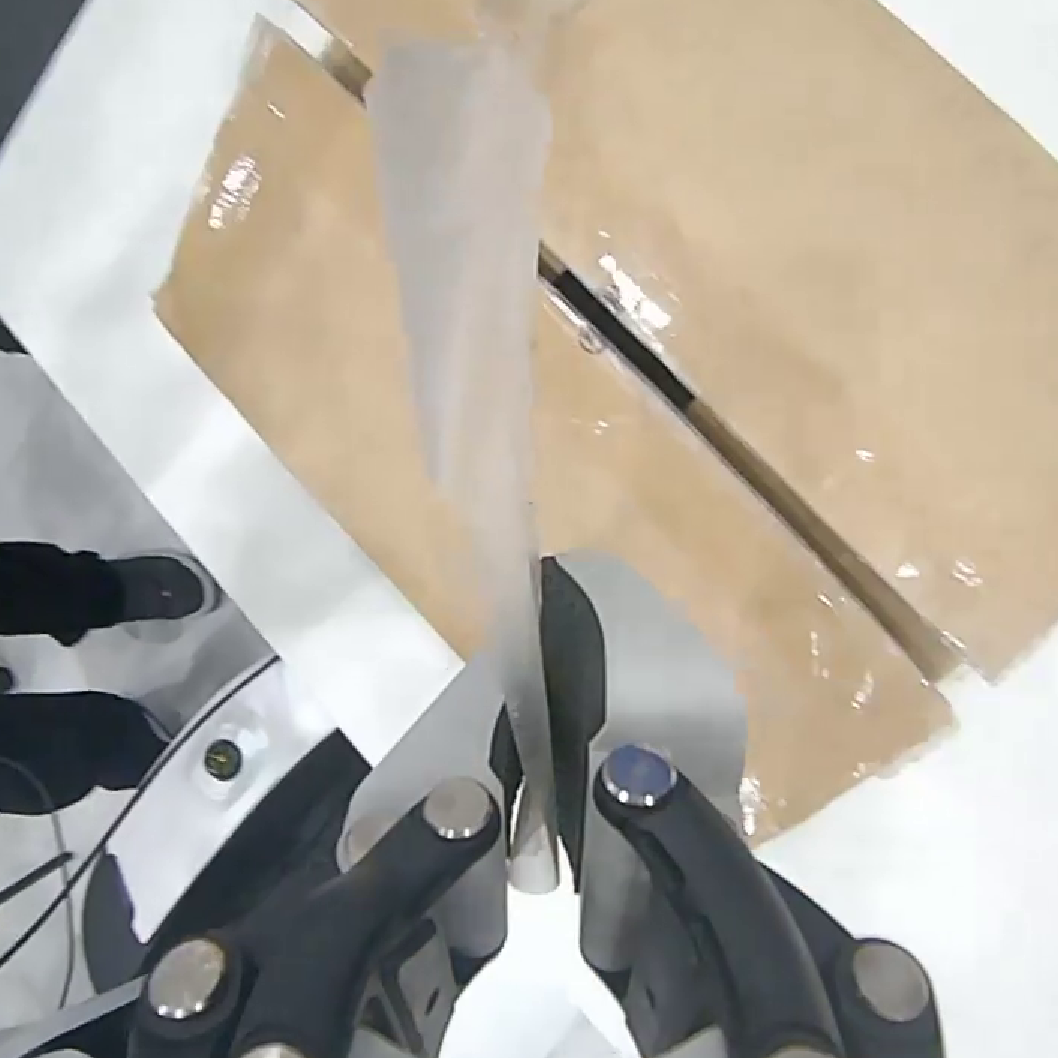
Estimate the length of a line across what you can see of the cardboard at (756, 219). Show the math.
Physical size ~ 12.0 cm
Edges: (639, 331), (932, 51)
Apparent size = sqrt((932 - 639)**2 + (331 - 51)**2) = 405 px
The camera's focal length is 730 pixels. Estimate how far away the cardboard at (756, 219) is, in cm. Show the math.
Distance from the camera = focal length * physical size / apparent size = 730 * 12.0 / 405 = 21.6 cm
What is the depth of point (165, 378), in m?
0.485
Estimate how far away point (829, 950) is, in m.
0.073
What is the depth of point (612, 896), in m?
0.089
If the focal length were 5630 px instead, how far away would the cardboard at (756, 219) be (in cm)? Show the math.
Distance from the camera = focal length * physical size / apparent size = 5630 * 12.0 / 405 = 166.8 cm
